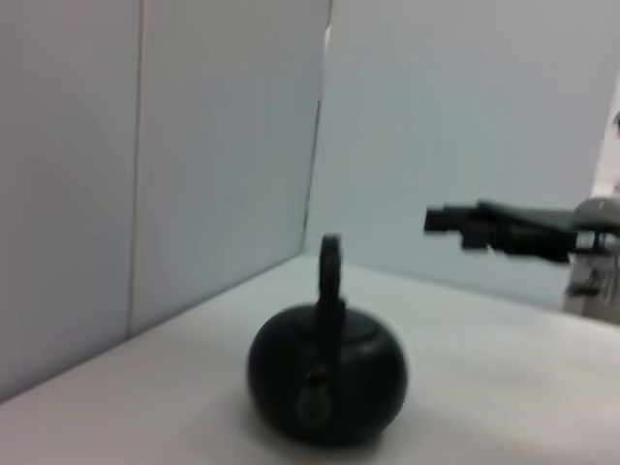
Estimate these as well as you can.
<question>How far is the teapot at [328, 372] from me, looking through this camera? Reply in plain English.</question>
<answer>The teapot at [328, 372] sits about 0.418 m away.</answer>
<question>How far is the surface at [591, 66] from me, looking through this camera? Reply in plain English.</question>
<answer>The surface at [591, 66] sits about 0.752 m away.</answer>
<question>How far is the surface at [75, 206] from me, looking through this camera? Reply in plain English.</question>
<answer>The surface at [75, 206] sits about 0.504 m away.</answer>
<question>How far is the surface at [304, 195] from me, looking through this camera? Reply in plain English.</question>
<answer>The surface at [304, 195] sits about 0.907 m away.</answer>
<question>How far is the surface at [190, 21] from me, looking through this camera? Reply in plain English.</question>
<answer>The surface at [190, 21] sits about 0.581 m away.</answer>
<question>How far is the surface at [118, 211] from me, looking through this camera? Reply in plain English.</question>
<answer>The surface at [118, 211] sits about 0.551 m away.</answer>
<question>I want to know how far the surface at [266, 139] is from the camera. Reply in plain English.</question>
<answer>I'd say 0.765 m.</answer>
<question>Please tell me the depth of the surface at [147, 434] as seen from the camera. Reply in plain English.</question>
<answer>I'd estimate 0.447 m.</answer>
